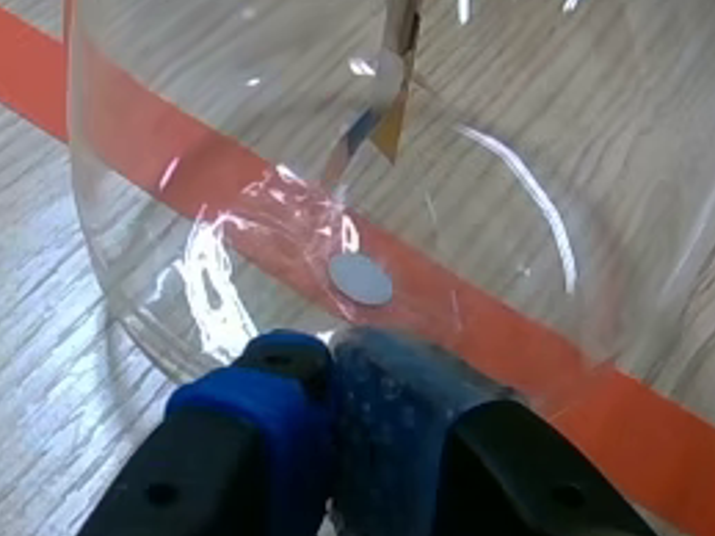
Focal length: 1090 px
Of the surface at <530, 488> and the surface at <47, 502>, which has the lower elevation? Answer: the surface at <47, 502>
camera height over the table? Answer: about 15.1cm
